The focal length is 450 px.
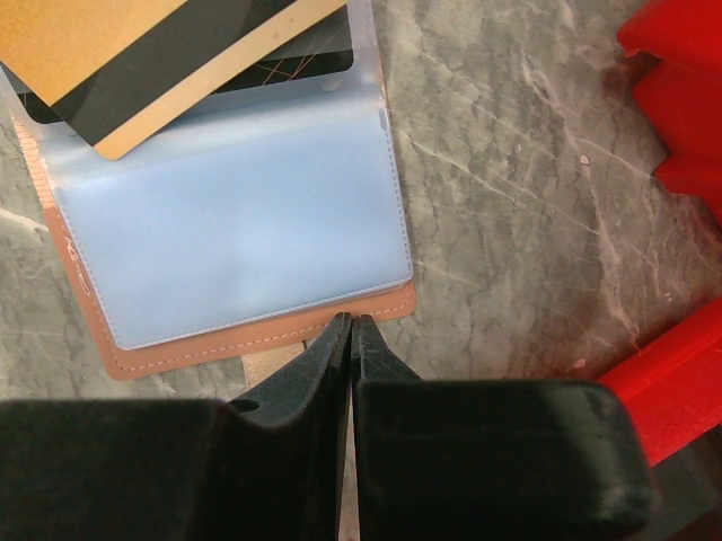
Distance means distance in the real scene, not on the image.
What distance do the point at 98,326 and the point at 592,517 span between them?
0.151 metres

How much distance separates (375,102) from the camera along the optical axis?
0.133 meters

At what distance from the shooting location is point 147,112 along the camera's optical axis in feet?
0.375

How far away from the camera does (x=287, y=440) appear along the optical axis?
0.046 meters

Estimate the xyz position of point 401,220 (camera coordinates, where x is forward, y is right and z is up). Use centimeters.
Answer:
(14.0, 1.0, 1.5)

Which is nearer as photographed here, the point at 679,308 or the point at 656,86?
the point at 656,86

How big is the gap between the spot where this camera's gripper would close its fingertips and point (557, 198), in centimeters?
8.0

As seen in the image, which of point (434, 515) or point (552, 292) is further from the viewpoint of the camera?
point (552, 292)

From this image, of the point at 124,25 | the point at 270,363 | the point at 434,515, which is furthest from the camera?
the point at 270,363

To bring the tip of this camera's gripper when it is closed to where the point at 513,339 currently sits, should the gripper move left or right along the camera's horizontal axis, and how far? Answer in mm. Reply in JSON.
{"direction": "right", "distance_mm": 58}

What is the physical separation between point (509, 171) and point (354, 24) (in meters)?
0.068

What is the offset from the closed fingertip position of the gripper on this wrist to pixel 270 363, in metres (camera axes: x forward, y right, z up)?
(0.001, -0.031, -0.016)

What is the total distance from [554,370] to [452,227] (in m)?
0.074

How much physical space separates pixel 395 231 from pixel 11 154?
0.371ft

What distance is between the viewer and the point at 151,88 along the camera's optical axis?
0.111m

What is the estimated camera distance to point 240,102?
121 mm

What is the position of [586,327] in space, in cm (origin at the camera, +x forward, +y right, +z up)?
(17.0, 8.4, -2.3)

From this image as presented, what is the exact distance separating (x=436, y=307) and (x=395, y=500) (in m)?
0.131

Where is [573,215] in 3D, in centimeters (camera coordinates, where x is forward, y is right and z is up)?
(15.7, 7.2, 1.8)

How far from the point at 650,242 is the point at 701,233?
0.021 m

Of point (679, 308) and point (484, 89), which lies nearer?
point (484, 89)

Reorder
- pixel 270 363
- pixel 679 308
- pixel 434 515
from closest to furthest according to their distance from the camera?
pixel 434 515
pixel 270 363
pixel 679 308

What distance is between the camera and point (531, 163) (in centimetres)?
14.9

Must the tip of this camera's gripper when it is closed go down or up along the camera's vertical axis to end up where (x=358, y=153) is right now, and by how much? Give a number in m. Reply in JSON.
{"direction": "up", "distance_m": 0.050}

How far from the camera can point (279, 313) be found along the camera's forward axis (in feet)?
0.467

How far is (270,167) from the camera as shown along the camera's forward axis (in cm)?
12.7

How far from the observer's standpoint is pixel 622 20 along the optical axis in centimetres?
14.0
